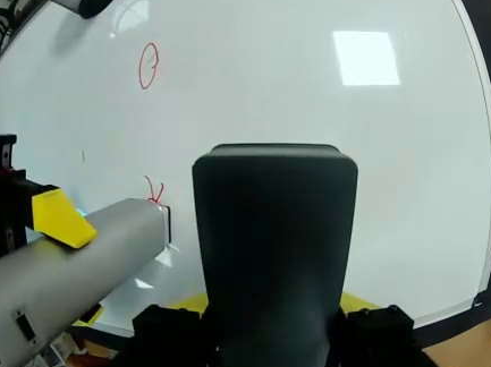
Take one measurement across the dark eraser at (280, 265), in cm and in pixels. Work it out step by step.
True span ≈ 5.1 cm
Endpoints: (202, 265), (346, 265)
Span in the image = 346 - 202 = 144 px
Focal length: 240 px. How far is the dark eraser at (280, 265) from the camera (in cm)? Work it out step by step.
Depth = focal length × true span / span in the image = 240 × 5.1 / 144 = 8.5 cm
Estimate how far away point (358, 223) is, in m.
0.192
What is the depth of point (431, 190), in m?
0.179
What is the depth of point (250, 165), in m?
0.069
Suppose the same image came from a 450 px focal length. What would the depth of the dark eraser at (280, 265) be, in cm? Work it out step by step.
Depth = focal length × true span / span in the image = 450 × 5.1 / 144 = 15.9 cm
